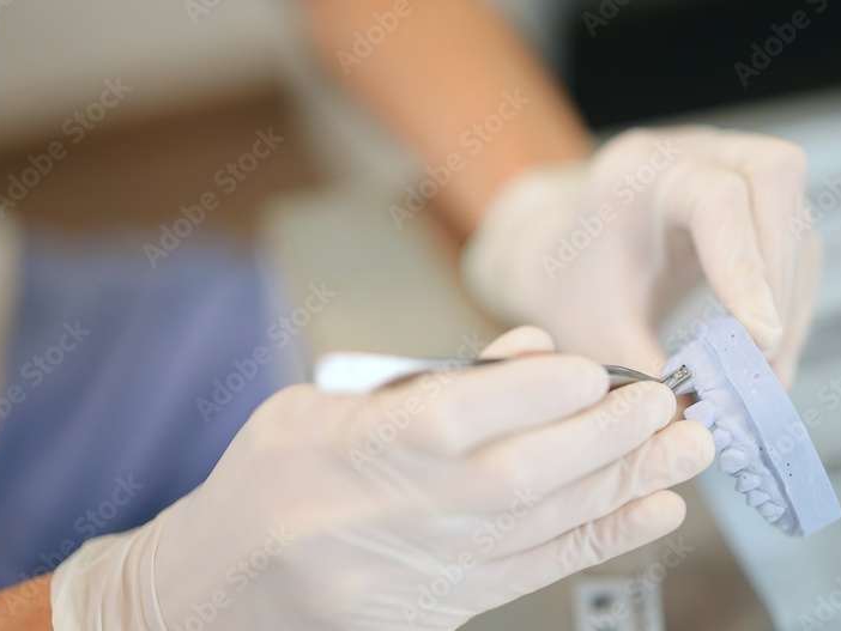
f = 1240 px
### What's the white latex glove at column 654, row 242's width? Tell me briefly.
Best guess: 99 millimeters.

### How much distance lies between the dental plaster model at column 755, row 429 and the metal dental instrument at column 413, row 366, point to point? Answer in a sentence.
My estimate is 110 millimeters.

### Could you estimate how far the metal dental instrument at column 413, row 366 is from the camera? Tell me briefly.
365 millimeters or so.

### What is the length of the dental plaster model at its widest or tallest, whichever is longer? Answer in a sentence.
It's about 72 millimeters long.

